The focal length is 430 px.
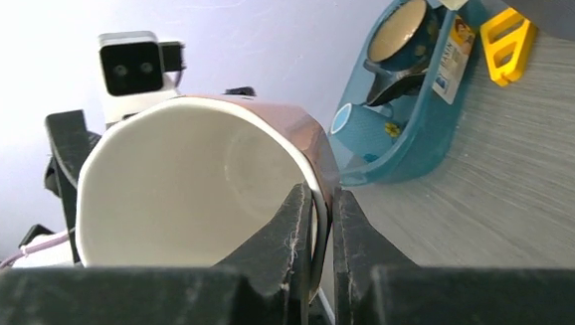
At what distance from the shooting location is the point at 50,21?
72.5cm

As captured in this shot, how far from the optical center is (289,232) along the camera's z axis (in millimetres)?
100

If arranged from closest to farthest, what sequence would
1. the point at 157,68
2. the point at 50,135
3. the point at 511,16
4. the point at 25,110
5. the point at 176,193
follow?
the point at 176,193 < the point at 50,135 < the point at 157,68 < the point at 511,16 < the point at 25,110

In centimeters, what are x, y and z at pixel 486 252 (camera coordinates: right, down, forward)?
(20.4, 9.3, 42.4)

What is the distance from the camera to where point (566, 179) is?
0.376 meters

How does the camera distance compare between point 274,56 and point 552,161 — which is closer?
point 552,161

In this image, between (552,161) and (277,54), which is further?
(277,54)

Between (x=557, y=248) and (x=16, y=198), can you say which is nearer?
(x=557, y=248)

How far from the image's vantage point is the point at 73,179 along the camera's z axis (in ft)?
0.875

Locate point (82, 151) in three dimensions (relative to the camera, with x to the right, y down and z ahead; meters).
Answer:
(-0.127, -0.007, 0.282)

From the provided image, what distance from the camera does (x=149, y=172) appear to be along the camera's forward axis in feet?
0.536

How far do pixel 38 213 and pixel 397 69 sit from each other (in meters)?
0.675

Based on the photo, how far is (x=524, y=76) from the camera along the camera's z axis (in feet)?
1.599

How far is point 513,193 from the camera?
0.425 metres

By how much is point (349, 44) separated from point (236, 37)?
0.217m

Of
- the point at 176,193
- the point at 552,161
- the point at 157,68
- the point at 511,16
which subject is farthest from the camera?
the point at 511,16

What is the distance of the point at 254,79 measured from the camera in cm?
81.3

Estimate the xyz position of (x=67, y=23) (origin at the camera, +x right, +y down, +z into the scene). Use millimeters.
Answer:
(-358, -228, 730)

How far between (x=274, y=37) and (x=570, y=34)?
0.505m

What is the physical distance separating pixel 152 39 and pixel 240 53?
0.482 meters

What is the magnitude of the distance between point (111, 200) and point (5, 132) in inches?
29.00

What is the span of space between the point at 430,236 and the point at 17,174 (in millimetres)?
698

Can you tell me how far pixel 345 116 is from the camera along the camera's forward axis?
2.085 feet
